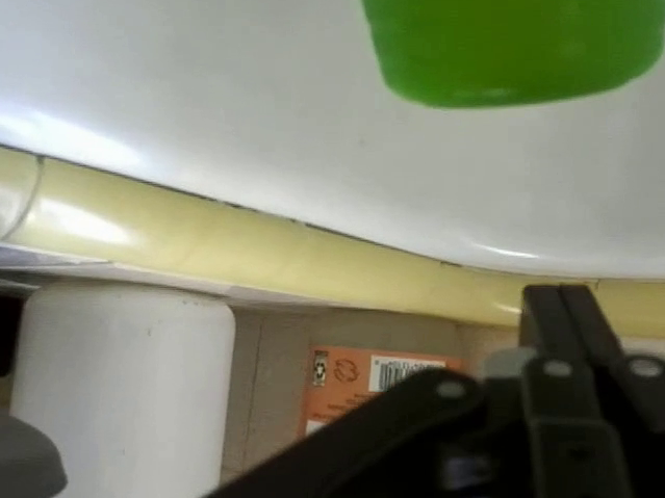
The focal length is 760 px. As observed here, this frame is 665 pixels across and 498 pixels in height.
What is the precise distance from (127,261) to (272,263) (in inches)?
1.76

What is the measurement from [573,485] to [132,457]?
220 millimetres

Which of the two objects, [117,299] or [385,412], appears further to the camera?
[117,299]

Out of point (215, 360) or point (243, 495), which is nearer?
point (243, 495)

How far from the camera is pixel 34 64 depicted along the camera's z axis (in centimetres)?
17.4

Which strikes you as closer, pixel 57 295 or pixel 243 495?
pixel 243 495

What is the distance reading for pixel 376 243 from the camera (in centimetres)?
27.2

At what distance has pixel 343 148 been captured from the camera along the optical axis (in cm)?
21.5

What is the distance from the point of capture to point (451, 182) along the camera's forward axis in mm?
230

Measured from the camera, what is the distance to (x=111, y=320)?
28.2 centimetres

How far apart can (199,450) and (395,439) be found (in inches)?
8.25

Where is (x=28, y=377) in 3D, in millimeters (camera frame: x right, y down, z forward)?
(-108, 47, 288)

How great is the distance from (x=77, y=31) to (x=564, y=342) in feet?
0.39

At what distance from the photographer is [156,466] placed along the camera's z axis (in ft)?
0.93

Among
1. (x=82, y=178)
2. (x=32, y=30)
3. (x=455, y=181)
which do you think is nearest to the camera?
(x=32, y=30)

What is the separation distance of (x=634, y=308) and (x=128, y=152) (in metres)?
0.19

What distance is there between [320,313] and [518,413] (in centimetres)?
20.7

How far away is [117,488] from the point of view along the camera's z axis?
276 mm

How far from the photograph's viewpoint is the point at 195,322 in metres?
0.30

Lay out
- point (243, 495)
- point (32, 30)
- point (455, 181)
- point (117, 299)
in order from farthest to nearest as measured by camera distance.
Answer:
point (117, 299)
point (455, 181)
point (32, 30)
point (243, 495)

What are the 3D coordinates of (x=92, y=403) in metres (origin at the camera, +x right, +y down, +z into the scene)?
(-0.084, 0.055, 0.279)

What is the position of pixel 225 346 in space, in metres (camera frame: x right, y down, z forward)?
(-0.043, 0.040, 0.315)

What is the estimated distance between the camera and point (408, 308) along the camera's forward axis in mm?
299
